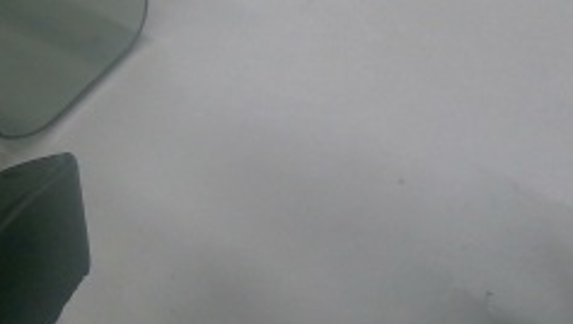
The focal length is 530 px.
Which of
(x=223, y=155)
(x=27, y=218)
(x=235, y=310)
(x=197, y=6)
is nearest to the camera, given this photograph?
(x=27, y=218)

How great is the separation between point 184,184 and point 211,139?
1.5 centimetres

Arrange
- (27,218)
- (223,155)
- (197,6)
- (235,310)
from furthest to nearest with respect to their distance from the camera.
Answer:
(197,6) > (223,155) > (235,310) > (27,218)

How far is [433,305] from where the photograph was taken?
0.369 ft

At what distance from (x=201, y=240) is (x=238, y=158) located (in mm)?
24

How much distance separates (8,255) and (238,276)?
5.8 cm

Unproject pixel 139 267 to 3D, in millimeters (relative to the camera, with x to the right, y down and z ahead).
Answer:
(-33, 24, 120)

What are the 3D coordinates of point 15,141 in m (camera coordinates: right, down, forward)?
(-0.072, -0.006, 0.141)

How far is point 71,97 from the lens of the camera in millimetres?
148

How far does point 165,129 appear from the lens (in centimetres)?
14.2

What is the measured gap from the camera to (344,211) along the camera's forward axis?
0.414 ft

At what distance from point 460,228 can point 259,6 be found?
0.10 m

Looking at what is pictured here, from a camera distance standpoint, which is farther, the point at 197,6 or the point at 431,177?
the point at 197,6

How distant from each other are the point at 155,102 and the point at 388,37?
0.07 m

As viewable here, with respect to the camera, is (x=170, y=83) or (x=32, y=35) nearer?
(x=32, y=35)

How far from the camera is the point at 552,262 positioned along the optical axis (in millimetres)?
117

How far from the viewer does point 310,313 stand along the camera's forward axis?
0.369ft

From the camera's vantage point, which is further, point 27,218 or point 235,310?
point 235,310

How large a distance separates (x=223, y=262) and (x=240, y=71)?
0.06 meters

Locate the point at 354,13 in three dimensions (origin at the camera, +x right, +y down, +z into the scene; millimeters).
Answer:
(22, -47, 166)

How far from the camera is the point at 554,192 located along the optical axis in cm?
12.7

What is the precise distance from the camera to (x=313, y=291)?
11.5cm

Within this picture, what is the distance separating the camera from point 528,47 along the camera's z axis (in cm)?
15.5
